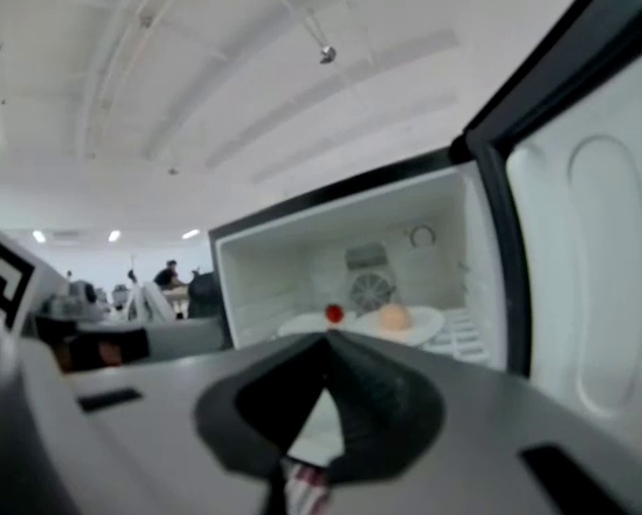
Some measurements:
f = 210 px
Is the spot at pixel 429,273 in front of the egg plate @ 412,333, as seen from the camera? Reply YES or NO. NO
